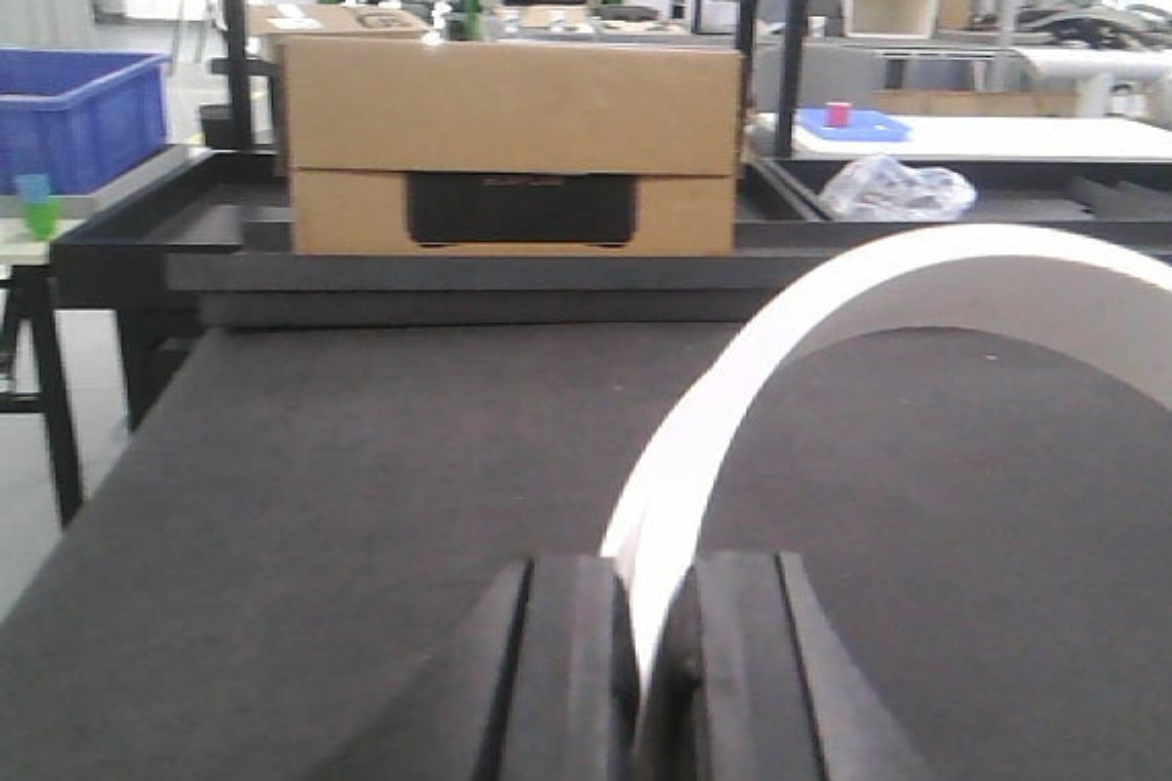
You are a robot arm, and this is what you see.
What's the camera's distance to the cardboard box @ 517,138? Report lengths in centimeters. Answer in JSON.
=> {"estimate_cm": 104}
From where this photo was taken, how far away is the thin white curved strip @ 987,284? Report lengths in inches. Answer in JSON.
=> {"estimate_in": 7}
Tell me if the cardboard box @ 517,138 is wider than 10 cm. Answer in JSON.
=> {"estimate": true}
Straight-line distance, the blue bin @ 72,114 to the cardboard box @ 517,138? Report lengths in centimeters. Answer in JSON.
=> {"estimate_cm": 90}
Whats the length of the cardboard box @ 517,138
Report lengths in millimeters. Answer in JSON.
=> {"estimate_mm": 456}
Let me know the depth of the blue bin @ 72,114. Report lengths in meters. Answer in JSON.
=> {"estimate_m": 1.55}
